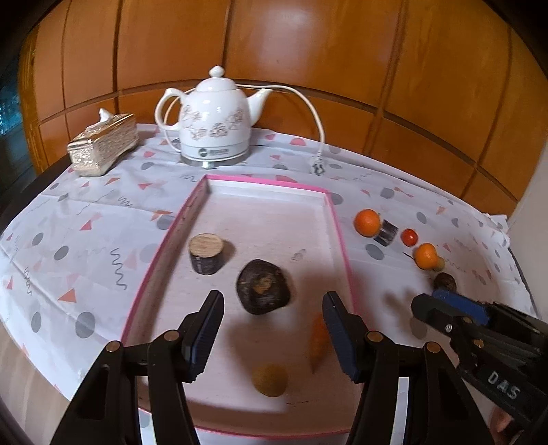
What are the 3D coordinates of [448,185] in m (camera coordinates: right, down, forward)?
(0.535, -0.161, 0.456)

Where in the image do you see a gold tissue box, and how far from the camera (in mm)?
(102, 145), 307 mm

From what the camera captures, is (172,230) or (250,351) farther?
(172,230)

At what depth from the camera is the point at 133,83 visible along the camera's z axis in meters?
0.38

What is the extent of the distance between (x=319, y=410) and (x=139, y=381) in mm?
148

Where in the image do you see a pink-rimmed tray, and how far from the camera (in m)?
[334,227], 0.250 m

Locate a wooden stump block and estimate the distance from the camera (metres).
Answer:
[207,254], 0.190 metres

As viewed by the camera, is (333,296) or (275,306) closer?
(333,296)

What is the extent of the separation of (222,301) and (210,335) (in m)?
0.03

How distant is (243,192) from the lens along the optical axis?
307 millimetres

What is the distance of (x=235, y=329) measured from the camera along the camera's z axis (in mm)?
170

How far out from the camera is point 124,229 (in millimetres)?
236

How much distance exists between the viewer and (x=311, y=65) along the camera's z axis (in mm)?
342

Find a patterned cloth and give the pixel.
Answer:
[85,240]

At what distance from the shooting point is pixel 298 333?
0.17 m

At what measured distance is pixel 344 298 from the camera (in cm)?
19.3

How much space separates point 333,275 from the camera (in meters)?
0.23

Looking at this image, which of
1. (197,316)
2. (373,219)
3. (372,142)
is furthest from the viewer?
(372,142)

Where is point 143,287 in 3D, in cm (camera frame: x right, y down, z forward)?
(-11.1, 4.2, 15.5)

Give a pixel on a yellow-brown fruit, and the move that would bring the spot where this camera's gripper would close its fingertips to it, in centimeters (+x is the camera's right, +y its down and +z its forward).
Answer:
[270, 379], offset (-0.1, 6.5, -0.6)

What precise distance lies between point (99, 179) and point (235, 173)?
0.30 metres

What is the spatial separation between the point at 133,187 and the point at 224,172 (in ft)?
0.56

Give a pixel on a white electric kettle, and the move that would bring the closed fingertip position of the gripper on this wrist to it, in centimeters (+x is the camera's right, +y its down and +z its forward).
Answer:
[213,118], offset (-10.0, -24.2, 18.0)
